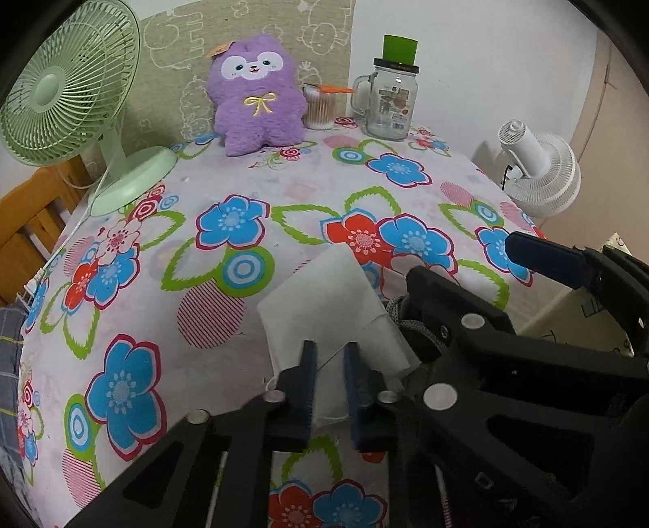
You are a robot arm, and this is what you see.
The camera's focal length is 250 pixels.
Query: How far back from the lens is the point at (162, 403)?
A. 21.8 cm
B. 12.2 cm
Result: B
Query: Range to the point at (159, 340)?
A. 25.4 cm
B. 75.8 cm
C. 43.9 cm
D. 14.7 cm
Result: D
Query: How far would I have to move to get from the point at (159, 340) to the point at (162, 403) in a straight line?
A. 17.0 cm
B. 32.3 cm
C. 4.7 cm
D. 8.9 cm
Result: C
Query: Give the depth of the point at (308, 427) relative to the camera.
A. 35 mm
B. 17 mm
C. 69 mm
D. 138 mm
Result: C
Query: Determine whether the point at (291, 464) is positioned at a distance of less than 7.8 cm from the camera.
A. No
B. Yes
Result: A
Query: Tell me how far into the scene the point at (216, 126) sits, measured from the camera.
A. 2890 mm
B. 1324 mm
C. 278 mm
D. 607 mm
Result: C
